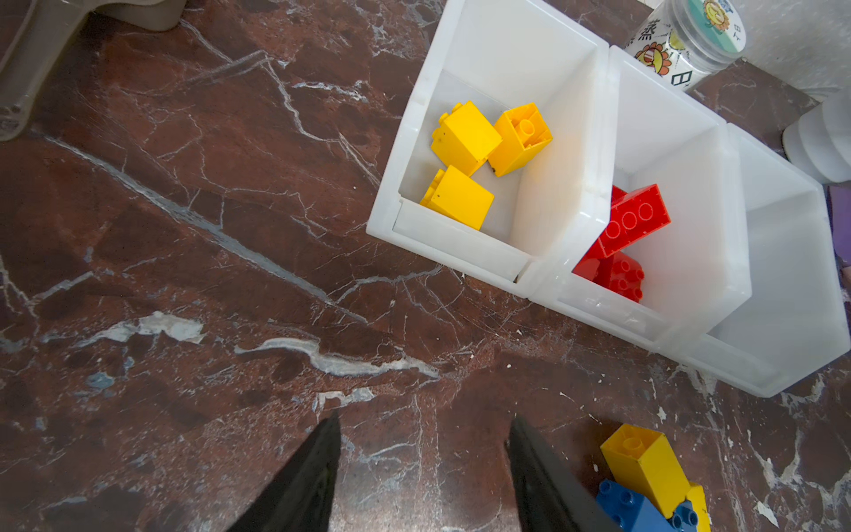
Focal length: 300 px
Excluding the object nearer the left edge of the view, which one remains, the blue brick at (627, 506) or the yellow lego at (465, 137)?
the blue brick
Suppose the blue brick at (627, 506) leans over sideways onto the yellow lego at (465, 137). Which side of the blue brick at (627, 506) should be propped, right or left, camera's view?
left
